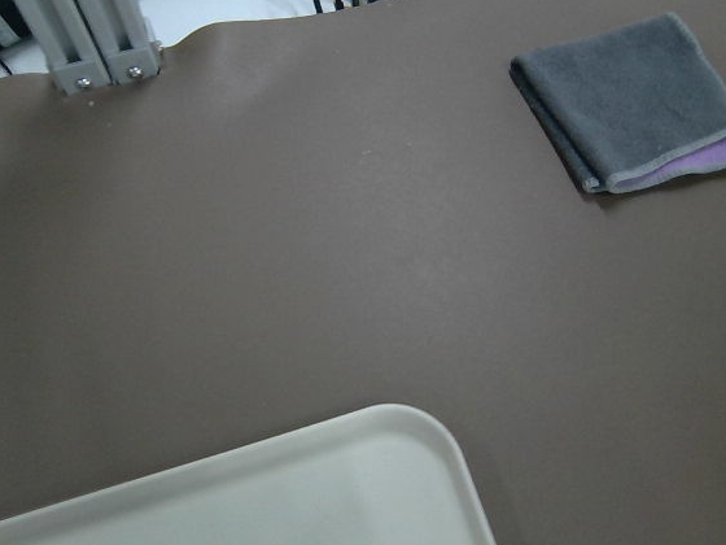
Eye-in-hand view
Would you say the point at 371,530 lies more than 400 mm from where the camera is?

Nope.

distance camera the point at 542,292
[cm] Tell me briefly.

The point at 542,292 sits 32.8 cm from the camera.

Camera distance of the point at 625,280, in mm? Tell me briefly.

Relative to the camera, the point at 625,280 sits at a depth of 330 mm.

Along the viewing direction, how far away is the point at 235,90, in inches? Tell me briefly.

The point at 235,90 has a depth from the camera of 16.0 in.

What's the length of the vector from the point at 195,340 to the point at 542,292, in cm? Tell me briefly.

Going straight from the point at 195,340 to the point at 542,292 covers 18.9 cm.

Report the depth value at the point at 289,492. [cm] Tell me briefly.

The point at 289,492 sits 27.7 cm from the camera.

